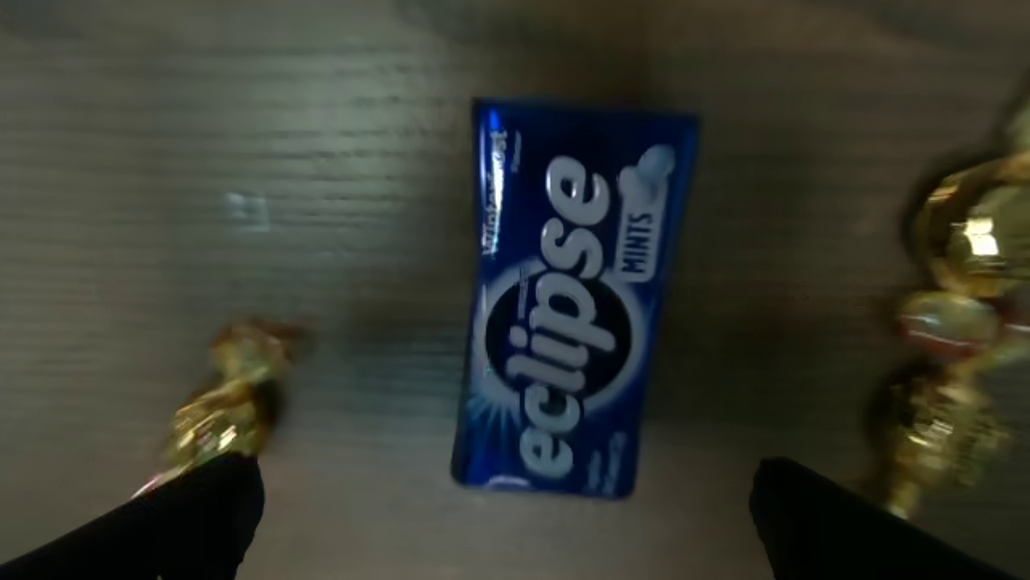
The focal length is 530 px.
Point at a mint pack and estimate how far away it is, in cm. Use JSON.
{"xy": [583, 297], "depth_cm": 9.0}
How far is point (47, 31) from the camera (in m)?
0.104
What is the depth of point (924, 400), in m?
0.115
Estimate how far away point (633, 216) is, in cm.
8.7
